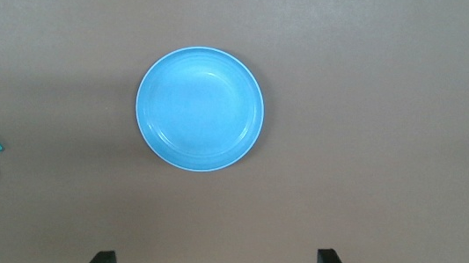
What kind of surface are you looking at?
A plain, smooth greyish-brown surface
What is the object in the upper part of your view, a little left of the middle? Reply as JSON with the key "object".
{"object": "blue plate"}
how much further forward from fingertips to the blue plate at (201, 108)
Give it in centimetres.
38.8
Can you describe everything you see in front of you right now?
I'm looking at a round blue plate, with nothing on it, lying on a plain greyish-brown surface. Two small dark shapes, probably the tips of my gripper, poke in at the bottom edge, and a tiny bit of something teal shows at the left edge. The rest of the surface is bare.
